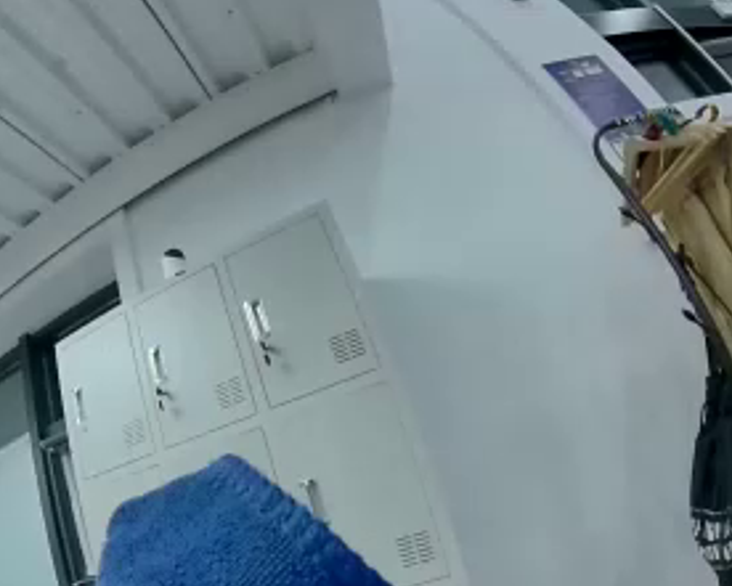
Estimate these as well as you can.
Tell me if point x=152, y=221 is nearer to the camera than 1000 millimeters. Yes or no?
no

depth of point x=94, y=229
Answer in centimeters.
Around 178 centimeters.

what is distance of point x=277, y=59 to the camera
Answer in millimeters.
It's roughly 1826 millimeters from the lens.

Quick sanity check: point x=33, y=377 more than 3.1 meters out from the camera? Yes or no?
no

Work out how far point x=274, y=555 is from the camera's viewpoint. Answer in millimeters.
About 72 millimeters from the camera.

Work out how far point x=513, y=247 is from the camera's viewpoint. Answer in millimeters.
1458 millimeters from the camera.

